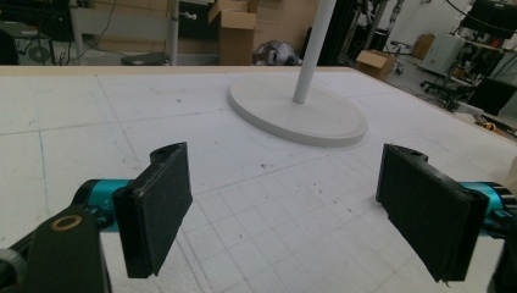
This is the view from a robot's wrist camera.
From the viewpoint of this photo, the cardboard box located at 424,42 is 410.9 centimetres away.
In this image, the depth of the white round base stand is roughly 36.4 centimetres.
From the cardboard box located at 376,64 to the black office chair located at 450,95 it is 127.8 centimetres.
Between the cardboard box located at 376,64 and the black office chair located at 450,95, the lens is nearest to the cardboard box.
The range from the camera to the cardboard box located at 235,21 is 207.4 centimetres.
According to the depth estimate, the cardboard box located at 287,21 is 302.0 centimetres from the camera.
